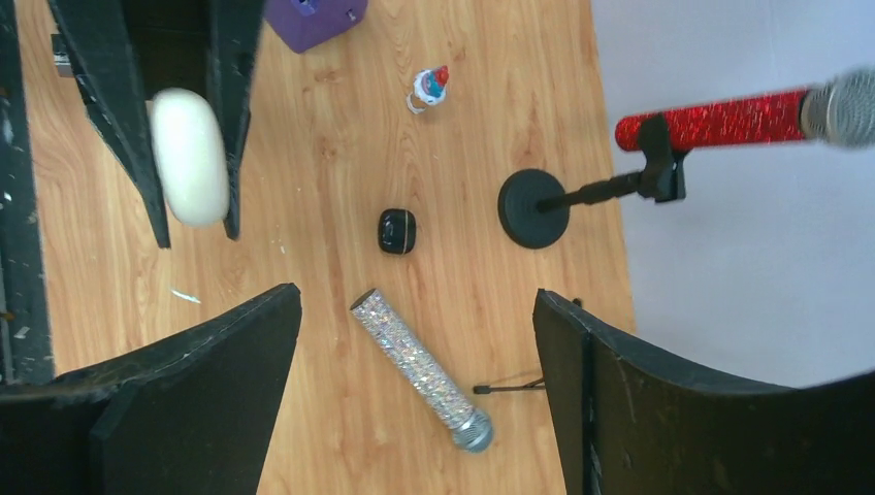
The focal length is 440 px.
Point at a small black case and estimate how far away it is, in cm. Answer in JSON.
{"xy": [397, 230], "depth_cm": 51.5}
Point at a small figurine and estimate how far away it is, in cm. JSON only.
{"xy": [427, 88], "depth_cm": 50.4}
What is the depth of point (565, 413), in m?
0.113
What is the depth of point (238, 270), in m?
0.468
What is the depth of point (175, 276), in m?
0.446
